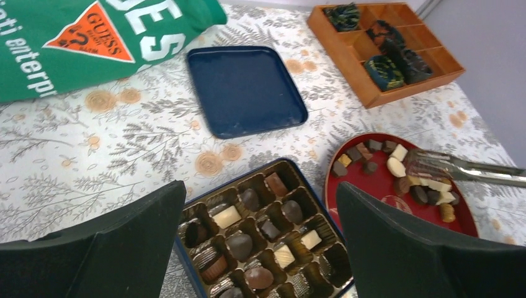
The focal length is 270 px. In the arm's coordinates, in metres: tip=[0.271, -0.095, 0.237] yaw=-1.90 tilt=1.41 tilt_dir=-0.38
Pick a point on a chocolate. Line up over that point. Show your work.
Chocolate: at (291, 209)
Spot straight below the gripper: (211, 250)
Error right in the image ≈ 0.104 m
Error up in the image ≈ 0.059 m
Image right, in the arm's axes = (cos(yaw), sin(yaw)) = (cos(-1.90), sin(-1.90)) = (-0.323, -0.946)
Image up, in the arm's axes = (-sin(yaw), cos(yaw)) = (0.946, -0.323)
Move = error right × image right + error up × image up = 0.104 × (-0.323, -0.946) + 0.059 × (0.946, -0.323) = (0.022, -0.117) m
New position = tip + move = (0.271, -0.095) + (0.022, -0.117) = (0.293, -0.212) m
Distance to move = √(0.022² + (-0.117)²) = 0.119 m
Lined up before moving (within 0.02 m)? 0.119 ≥ 0.02, so no
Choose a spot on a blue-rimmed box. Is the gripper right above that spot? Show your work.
Blue-rimmed box: at (316, 276)
Spot straight below the gripper: (211, 250)
Error right in the image ≈ 0.137 m
Error up in the image ≈ -0.025 m
Image right, in the arm's axes = (cos(yaw), sin(yaw)) = (cos(-1.90), sin(-1.90)) = (-0.323, -0.946)
Image up, in the arm's axes = (-sin(yaw), cos(yaw)) = (0.946, -0.323)
Move = error right × image right + error up × image up = 0.137 × (-0.323, -0.946) + (-0.025) × (0.946, -0.323) = (-0.068, -0.122) m
New position = tip + move = (0.271, -0.095) + (-0.068, -0.122) = (0.203, -0.217) m
Distance to move = √((-0.068)² + (-0.122)²) = 0.140 m
Lined up (within 0.02 m)? 0.140 ≥ 0.02, so no
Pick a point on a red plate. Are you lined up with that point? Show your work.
Red plate: at (375, 184)
Spot straight below the gripper: (211, 250)
Error right in the image ≈ 0.279 m
Error up in the image ≈ 0.128 m
Image right, in the arm's axes = (cos(yaw), sin(yaw)) = (cos(-1.90), sin(-1.90)) = (-0.323, -0.946)
Image up, in the arm's axes = (-sin(yaw), cos(yaw)) = (0.946, -0.323)
Move = error right × image right + error up × image up = 0.279 × (-0.323, -0.946) + 0.128 × (0.946, -0.323) = (0.031, -0.305) m
New position = tip + move = (0.271, -0.095) + (0.031, -0.305) = (0.302, -0.400) m
Distance to move = √(0.031² + (-0.305)²) = 0.307 m
Lined up (within 0.02 m)? 0.307 ≥ 0.02, so no
